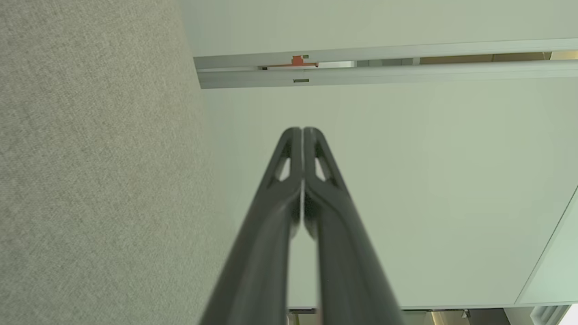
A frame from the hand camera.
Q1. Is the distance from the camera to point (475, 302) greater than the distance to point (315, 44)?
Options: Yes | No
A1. Yes

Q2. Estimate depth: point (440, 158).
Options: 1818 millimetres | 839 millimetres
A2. 839 millimetres

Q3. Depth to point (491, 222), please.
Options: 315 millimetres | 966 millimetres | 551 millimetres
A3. 966 millimetres

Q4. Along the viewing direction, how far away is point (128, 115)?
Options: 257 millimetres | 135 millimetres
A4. 257 millimetres

